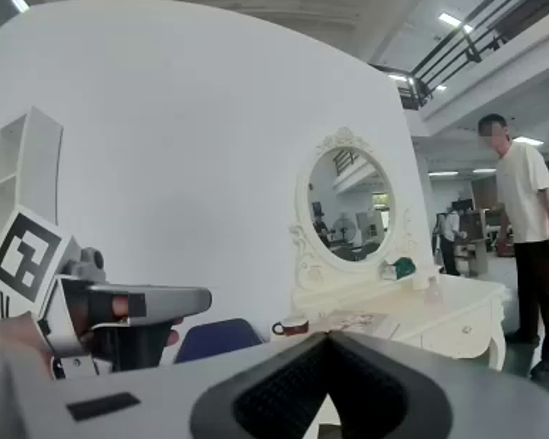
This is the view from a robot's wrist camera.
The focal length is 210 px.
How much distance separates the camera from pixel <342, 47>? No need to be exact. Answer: Maybe 4.30 m.
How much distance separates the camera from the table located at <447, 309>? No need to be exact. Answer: Maybe 0.56 m.
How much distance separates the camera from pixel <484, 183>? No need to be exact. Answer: Maybe 4.09 m.
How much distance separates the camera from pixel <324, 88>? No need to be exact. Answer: Maybe 1.02 m.
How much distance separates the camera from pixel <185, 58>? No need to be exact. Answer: Maybe 0.96 m.
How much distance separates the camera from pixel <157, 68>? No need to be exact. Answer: Maybe 0.94 m.
